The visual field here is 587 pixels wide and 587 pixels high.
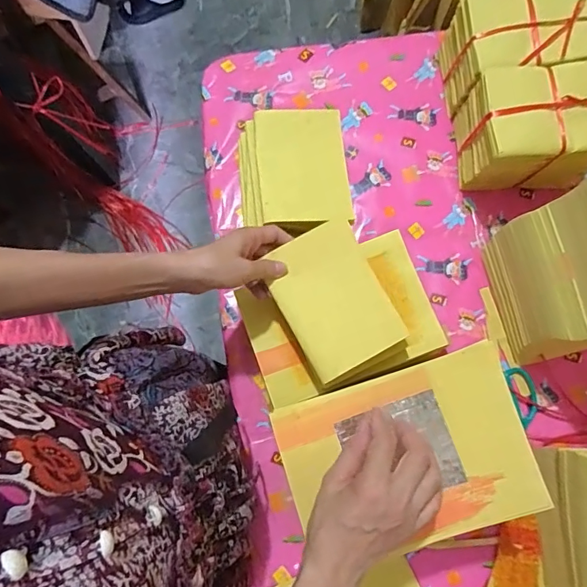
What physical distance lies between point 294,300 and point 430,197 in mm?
303

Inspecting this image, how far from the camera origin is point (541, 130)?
21.68 inches

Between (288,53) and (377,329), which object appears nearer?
(377,329)

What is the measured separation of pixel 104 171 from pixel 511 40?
1.22m

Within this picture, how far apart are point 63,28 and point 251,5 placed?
0.71m

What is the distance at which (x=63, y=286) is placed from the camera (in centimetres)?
41.7

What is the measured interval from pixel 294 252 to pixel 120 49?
4.739ft

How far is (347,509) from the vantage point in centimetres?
34.8

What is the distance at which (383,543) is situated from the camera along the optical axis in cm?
34.7

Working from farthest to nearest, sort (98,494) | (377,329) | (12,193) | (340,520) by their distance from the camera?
(12,193)
(377,329)
(340,520)
(98,494)

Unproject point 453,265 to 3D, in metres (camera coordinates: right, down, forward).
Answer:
(0.232, -0.041, 0.651)

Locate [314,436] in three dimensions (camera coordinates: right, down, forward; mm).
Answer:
(21, 140, 441)

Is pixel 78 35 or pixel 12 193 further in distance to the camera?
pixel 12 193

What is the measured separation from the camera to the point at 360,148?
0.69 meters

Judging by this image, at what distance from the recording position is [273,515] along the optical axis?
23.18 inches

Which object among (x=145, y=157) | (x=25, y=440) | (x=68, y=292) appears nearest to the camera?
(x=25, y=440)

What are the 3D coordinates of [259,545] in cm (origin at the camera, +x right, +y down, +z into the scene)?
(-4.5, 33.2, 59.5)

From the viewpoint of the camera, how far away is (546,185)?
64.8cm

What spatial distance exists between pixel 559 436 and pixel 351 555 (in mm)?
402

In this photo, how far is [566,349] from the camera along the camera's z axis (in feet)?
2.01

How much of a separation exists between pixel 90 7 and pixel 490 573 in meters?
1.27

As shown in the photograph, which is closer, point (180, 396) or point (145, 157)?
point (180, 396)

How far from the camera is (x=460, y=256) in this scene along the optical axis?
2.152 ft
